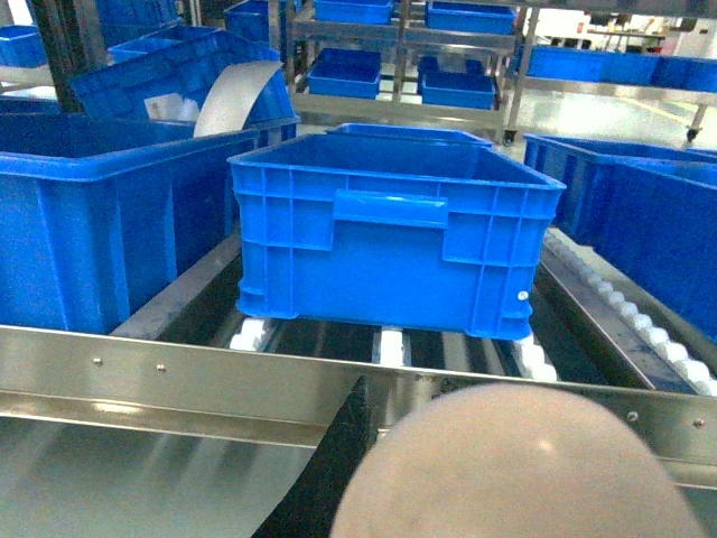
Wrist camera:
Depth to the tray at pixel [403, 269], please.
approximately 0.445 m

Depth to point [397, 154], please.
approximately 0.818 m

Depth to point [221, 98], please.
approximately 0.752 m

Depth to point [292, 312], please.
approximately 0.470 m

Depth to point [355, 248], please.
approximately 0.438 m

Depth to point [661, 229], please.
approximately 0.635 m

